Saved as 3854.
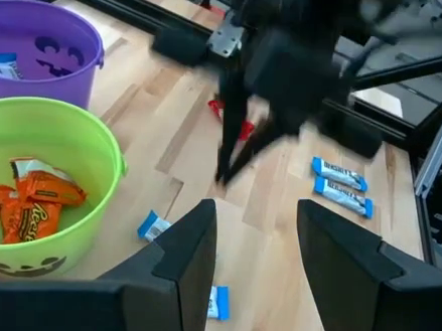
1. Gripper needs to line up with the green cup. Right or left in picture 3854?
left
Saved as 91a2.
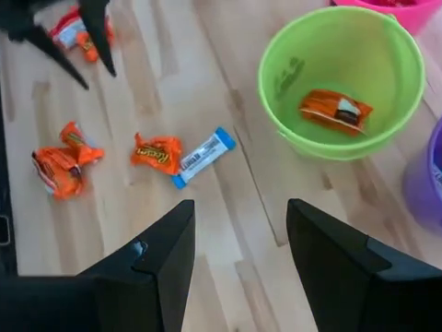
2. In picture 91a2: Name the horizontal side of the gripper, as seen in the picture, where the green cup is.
right
